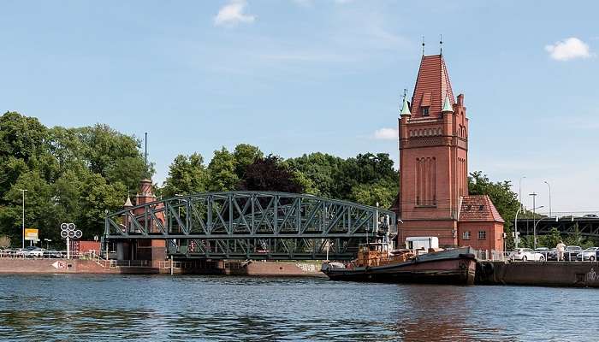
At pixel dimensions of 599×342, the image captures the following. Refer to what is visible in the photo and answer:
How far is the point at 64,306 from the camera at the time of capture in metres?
60.7

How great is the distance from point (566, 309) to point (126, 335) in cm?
2929

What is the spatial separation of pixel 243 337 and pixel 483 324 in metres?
14.0

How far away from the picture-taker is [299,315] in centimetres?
5516

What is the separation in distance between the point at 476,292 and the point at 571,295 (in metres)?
7.51

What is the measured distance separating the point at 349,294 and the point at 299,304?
11.7 metres

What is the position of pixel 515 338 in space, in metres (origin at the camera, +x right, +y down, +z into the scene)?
(10.23, 7.92, 44.19)

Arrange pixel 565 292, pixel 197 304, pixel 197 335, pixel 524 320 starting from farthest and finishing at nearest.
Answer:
1. pixel 565 292
2. pixel 197 304
3. pixel 524 320
4. pixel 197 335

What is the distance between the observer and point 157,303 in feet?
210

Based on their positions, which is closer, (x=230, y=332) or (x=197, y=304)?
(x=230, y=332)

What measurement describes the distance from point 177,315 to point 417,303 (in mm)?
17558

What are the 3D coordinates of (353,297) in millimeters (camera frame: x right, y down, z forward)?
(4106, 9603, 70500)

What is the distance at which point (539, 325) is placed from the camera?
50.0 m

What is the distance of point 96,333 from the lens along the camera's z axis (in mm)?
44781

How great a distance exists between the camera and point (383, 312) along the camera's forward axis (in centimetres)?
5712

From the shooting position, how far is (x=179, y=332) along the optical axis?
46219 mm

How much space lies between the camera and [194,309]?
194 ft

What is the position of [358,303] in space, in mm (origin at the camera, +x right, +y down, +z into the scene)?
(4156, 9238, 65188)

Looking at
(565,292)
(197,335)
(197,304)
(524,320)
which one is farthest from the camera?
(565,292)

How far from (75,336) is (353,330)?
1367 cm

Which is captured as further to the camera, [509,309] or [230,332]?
[509,309]

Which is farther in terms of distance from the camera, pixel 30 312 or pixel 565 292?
pixel 565 292

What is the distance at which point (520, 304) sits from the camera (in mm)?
63438
